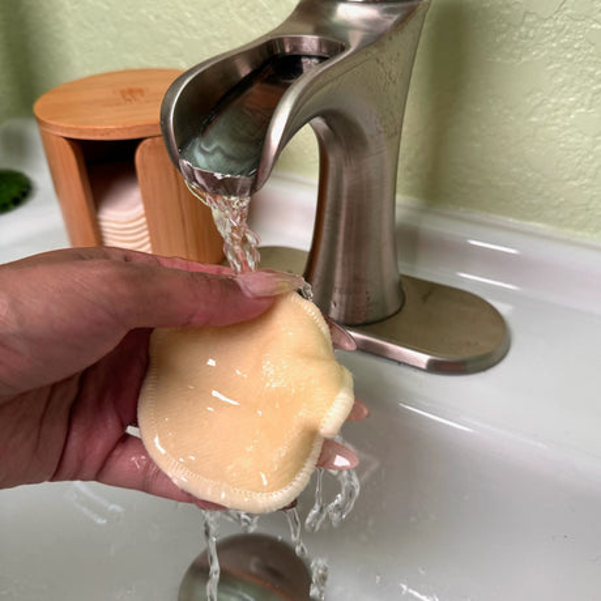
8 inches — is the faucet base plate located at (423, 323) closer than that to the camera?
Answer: No
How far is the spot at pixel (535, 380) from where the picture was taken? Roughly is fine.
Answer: 45 centimetres
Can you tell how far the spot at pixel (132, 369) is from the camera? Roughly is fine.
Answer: 44 centimetres
